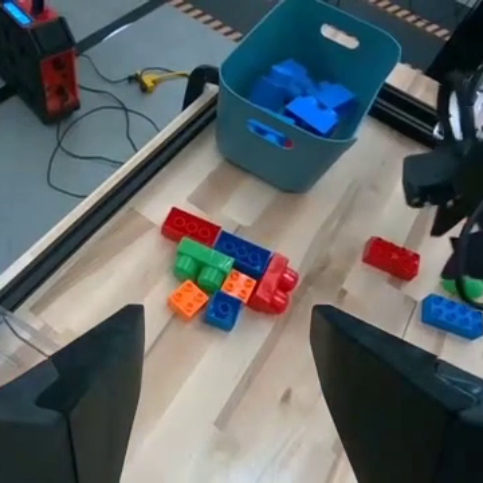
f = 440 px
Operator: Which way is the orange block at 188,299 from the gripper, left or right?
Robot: Left.
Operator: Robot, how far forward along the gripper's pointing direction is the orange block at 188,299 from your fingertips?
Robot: 31.8 centimetres.
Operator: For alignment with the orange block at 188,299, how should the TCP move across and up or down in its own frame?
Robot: 1.3 centimetres to the left, then 15.7 centimetres down.
